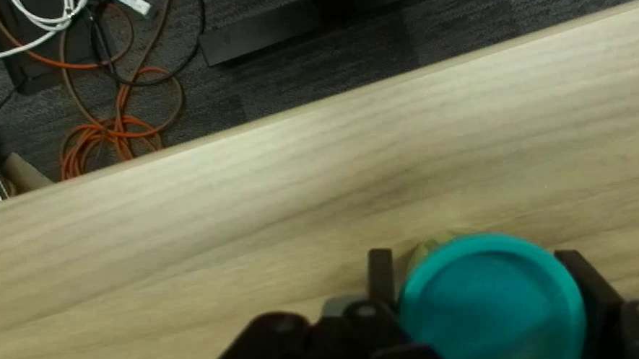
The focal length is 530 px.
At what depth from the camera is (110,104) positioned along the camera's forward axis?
1316 mm

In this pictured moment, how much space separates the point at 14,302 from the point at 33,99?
50.16 inches

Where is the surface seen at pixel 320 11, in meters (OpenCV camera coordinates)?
(0.004, -0.337, 1.086)

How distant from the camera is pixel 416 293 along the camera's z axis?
143 millimetres

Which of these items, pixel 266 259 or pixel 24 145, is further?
pixel 24 145

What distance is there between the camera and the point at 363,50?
1245 mm

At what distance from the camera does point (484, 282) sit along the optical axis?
0.14 meters

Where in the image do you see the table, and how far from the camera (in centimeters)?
(325, 111), 18.8 centimeters

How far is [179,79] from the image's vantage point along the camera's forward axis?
50.96 inches

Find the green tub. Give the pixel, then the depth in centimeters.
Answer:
(492, 318), 13.9 centimeters

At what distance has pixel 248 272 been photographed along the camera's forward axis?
19.5 centimetres

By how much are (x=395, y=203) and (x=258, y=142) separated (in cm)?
5.3

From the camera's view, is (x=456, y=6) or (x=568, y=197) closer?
(x=568, y=197)

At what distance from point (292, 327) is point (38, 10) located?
4.634 ft

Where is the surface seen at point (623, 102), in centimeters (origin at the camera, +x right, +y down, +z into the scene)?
(10.7, -2.8, 17.7)

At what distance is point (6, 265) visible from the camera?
0.20m

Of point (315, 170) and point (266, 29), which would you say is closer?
point (315, 170)

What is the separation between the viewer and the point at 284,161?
7.50 inches

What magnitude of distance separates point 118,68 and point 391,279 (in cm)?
129.0
